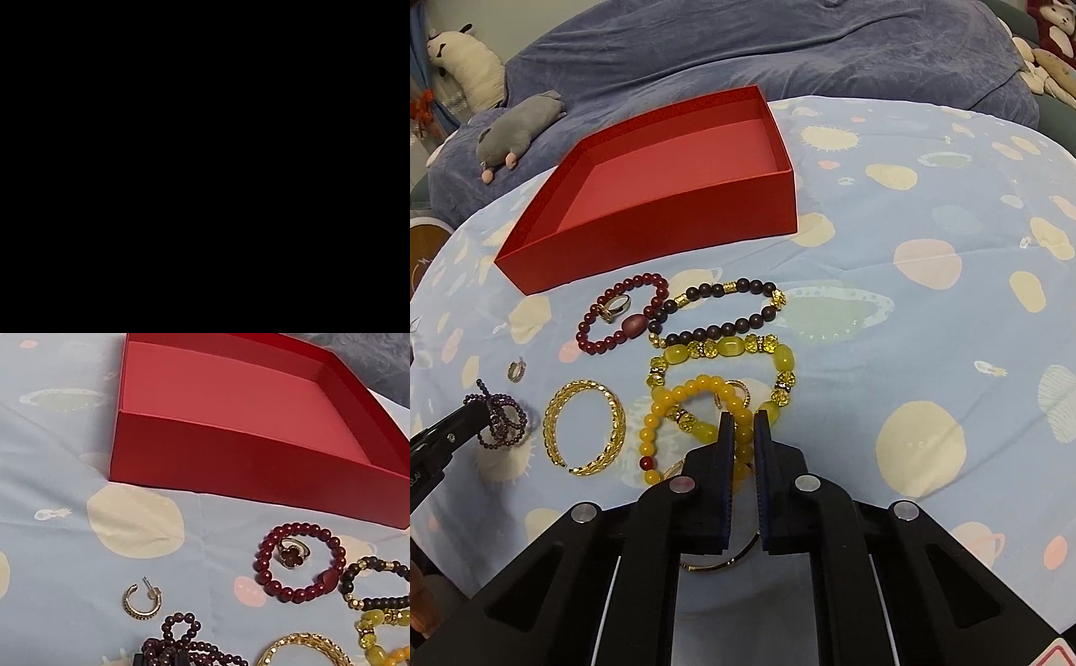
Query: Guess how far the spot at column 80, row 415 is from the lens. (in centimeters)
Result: About 24.9cm.
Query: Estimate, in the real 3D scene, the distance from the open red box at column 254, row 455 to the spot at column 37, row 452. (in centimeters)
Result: About 13.0cm.
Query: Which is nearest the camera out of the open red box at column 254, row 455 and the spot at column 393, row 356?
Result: The open red box at column 254, row 455.
